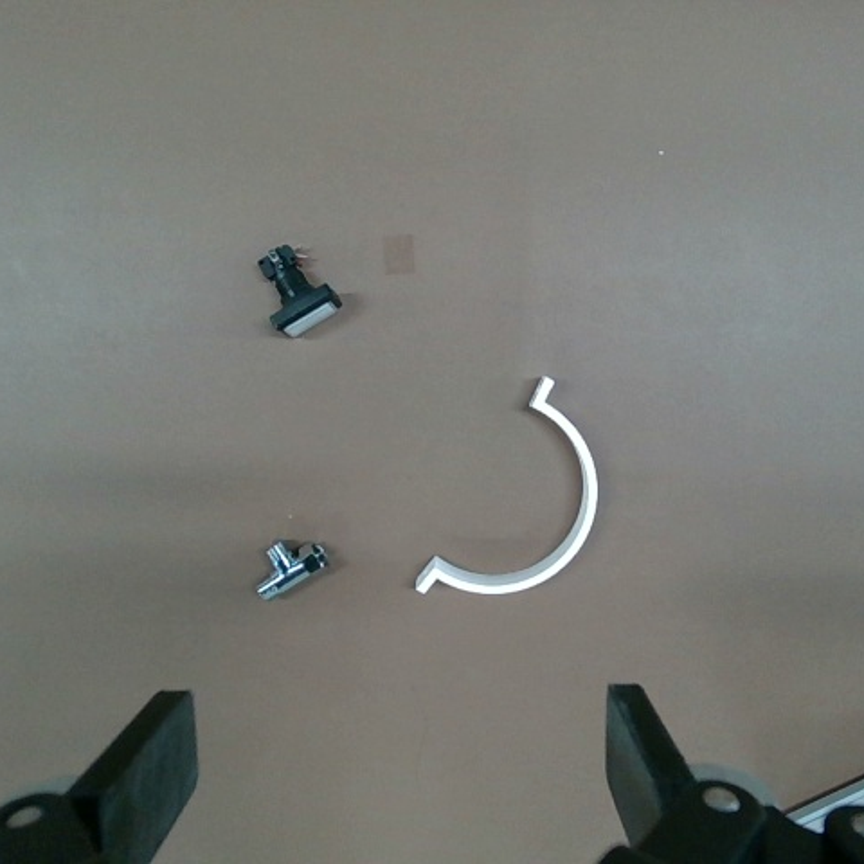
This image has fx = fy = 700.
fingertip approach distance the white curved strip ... 37 centimeters
